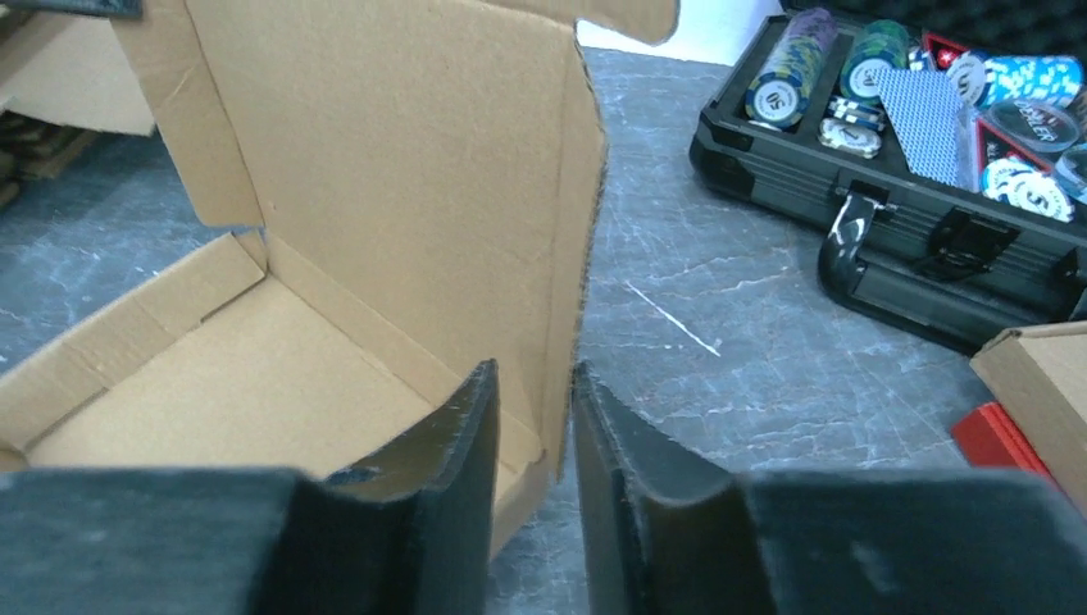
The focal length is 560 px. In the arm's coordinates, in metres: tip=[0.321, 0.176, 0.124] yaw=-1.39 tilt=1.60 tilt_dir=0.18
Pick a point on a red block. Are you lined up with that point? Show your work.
Red block: pixel (990, 441)
Where the gripper would land if lowered straight down: (529, 455)
Gap right in the image ≈ 0.211 m
Gap up in the image ≈ 0.034 m
Image right, in the arm's axes = (cos(yaw), sin(yaw)) = (cos(-1.39), sin(-1.39)) = (0.180, -0.984)
Image up, in the arm's axes = (-sin(yaw), cos(yaw)) = (0.984, 0.180)
Move = gap right × image right + gap up × image up = 0.211 × (0.180, -0.984) + 0.034 × (0.984, 0.180) = (0.071, -0.202) m
New position = tip + move = (0.321, 0.176) + (0.071, -0.202) = (0.392, -0.026) m
Length of the move = √(0.071² + (-0.202)²) = 0.214 m
Lined up (within 0.02 m)? 0.214 ≥ 0.02, so no
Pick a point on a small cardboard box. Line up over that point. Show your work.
Small cardboard box: pixel (378, 124)
Where the gripper would land if lowered straight down: (529, 455)
Gap right in the image ≈ -0.049 m
Gap up in the image ≈ 0.063 m
Image right, in the arm's axes = (cos(yaw), sin(yaw)) = (cos(-1.39), sin(-1.39)) = (0.180, -0.984)
Image up, in the arm's axes = (-sin(yaw), cos(yaw)) = (0.984, 0.180)
Move = gap right × image right + gap up × image up = -0.049 × (0.180, -0.984) + 0.063 × (0.984, 0.180) = (0.053, 0.060) m
New position = tip + move = (0.321, 0.176) + (0.053, 0.060) = (0.374, 0.236) m
Length of the move = √(0.053² + 0.060²) = 0.080 m
Lined up before moving (within 0.02 m)? 0.080 ≥ 0.02, so no
